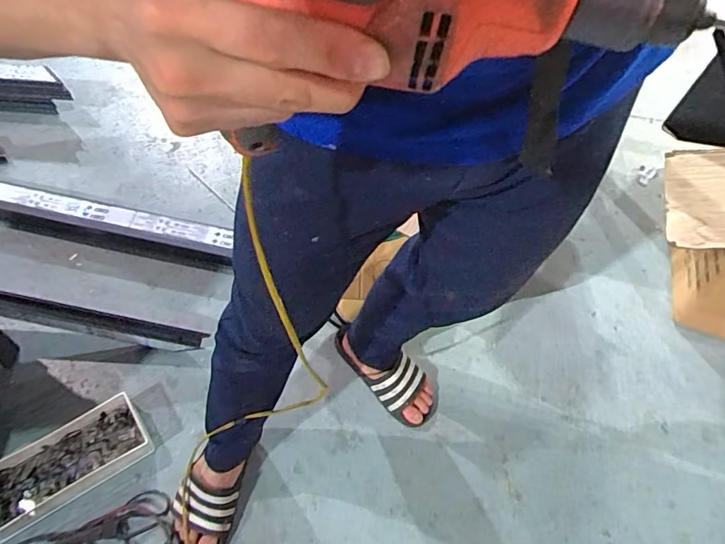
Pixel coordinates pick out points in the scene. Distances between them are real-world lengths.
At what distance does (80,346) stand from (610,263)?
4.308ft

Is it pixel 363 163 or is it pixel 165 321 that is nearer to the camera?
pixel 363 163

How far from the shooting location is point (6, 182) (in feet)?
4.501

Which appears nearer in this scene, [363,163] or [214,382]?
[363,163]

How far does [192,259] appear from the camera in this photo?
4.004 feet

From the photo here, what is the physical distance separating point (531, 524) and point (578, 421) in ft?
0.800

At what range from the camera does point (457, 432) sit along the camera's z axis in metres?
1.085

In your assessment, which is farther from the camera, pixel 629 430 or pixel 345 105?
pixel 629 430

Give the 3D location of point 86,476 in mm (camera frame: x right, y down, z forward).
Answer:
(-534, 395, 970)

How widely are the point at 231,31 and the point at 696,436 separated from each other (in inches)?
50.06

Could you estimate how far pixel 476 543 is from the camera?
3.179 feet

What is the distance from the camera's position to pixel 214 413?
34.57 inches

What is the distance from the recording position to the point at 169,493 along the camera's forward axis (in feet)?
3.192

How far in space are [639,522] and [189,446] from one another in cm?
89.9

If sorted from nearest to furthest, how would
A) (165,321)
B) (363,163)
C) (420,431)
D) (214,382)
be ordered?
(363,163) → (214,382) → (420,431) → (165,321)

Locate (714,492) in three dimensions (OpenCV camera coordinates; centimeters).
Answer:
(69.5, 43.6, 105.1)

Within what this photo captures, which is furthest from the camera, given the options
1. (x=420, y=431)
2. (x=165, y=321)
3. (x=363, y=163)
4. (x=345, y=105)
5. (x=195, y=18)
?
(x=165, y=321)

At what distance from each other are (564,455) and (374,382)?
1.353 ft

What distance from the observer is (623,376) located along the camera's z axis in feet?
3.880

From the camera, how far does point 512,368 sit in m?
1.159

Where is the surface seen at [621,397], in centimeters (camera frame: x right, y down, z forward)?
(56.9, 27.6, 115.3)

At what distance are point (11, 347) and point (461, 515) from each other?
1.061 m

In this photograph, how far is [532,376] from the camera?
1.154 m
